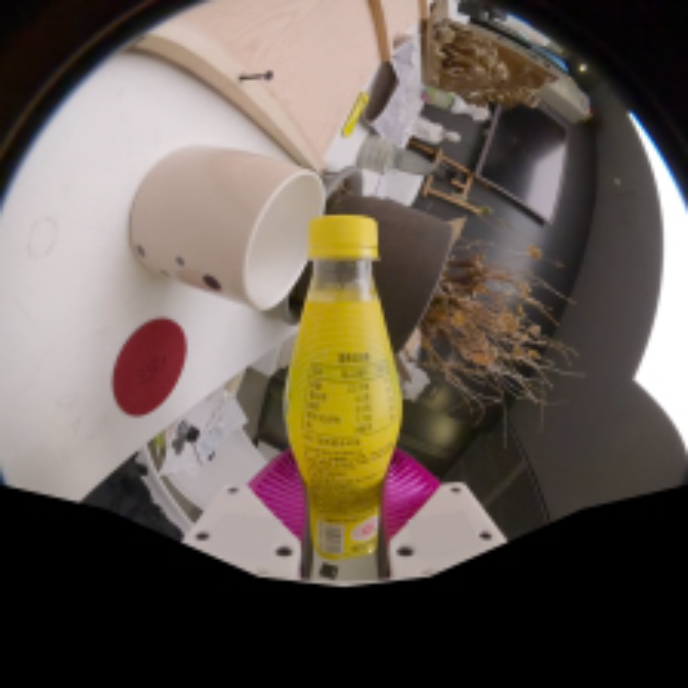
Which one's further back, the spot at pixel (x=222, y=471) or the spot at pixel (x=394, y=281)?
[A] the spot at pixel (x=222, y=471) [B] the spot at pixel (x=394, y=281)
A
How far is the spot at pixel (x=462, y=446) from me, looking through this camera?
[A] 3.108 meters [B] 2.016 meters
A
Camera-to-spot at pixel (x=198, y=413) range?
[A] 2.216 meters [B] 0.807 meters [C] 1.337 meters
B
